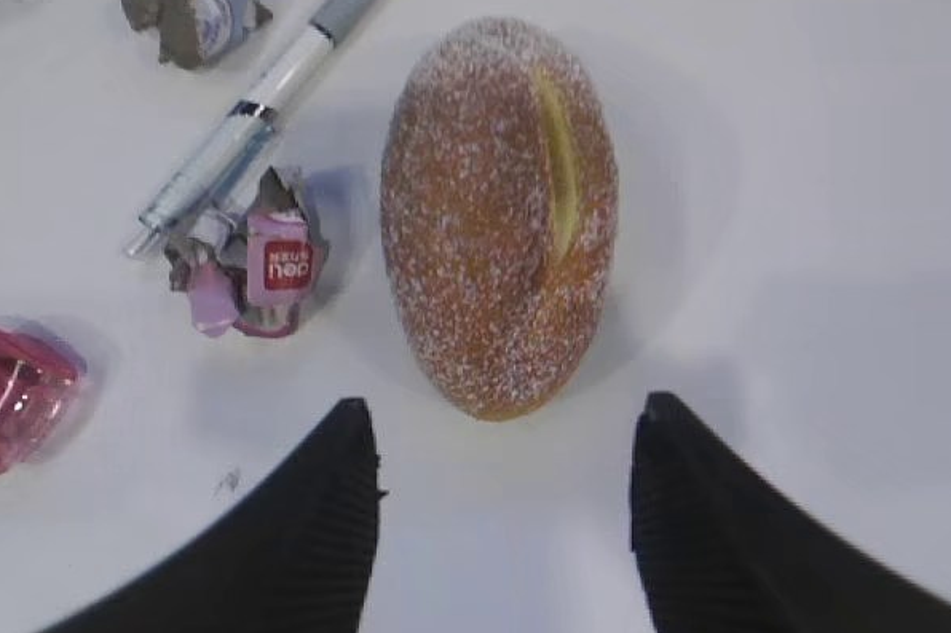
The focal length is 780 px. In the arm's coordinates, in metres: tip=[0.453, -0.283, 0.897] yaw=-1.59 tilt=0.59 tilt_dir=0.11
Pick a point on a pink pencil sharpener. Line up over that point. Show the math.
Pink pencil sharpener: pixel (35, 380)
Spot straight below the gripper: (519, 400)
Error right in the image ≈ -0.141 m
Error up in the image ≈ 0.006 m
Image right, in the arm's axes = (cos(yaw), sin(yaw)) = (cos(-1.59), sin(-1.59)) = (-0.019, -1.000)
Image up, in the arm's axes = (-sin(yaw), cos(yaw)) = (1.000, -0.019)
Move = error right * image right + error up * image up = -0.141 * (-0.019, -1.000) + 0.006 * (1.000, -0.019) = (0.009, 0.141) m
Goal = tip + move = (0.453, -0.283) + (0.009, 0.141) = (0.462, -0.142) m
Length of the move = sqrt(0.009^2 + 0.141^2) = 0.141 m
Lined up before the move (within 0.02 m)? 0.141 >= 0.02, so no
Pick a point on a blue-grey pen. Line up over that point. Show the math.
Blue-grey pen: pixel (227, 160)
Spot straight below the gripper: (519, 400)
Error right in the image ≈ -0.094 m
Error up in the image ≈ 0.074 m
Image right, in the arm's axes = (cos(yaw), sin(yaw)) = (cos(-1.59), sin(-1.59)) = (-0.019, -1.000)
Image up, in the arm's axes = (-sin(yaw), cos(yaw)) = (1.000, -0.019)
Move = error right * image right + error up * image up = -0.094 * (-0.019, -1.000) + 0.074 * (1.000, -0.019) = (0.076, 0.093) m
Goal = tip + move = (0.453, -0.283) + (0.076, 0.093) = (0.529, -0.190) m
Length of the move = sqrt(0.076^2 + 0.093^2) = 0.120 m
Lined up before the move (within 0.02 m)? 0.120 >= 0.02, so no
